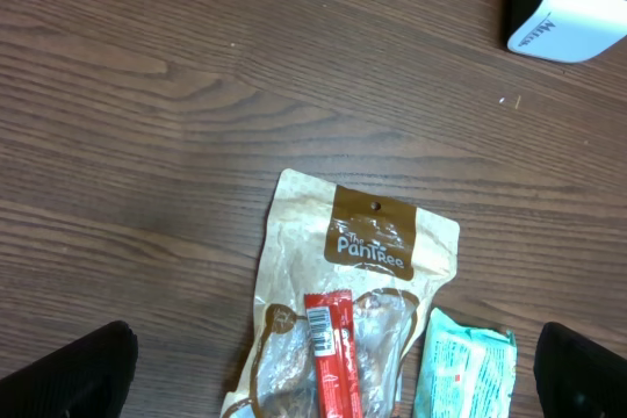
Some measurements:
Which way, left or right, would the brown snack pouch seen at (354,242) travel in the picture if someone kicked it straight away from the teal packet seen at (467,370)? Left
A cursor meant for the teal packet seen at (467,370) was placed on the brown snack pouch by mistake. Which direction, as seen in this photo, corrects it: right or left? Right
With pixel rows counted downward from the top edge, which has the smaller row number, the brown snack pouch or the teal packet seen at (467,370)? The brown snack pouch
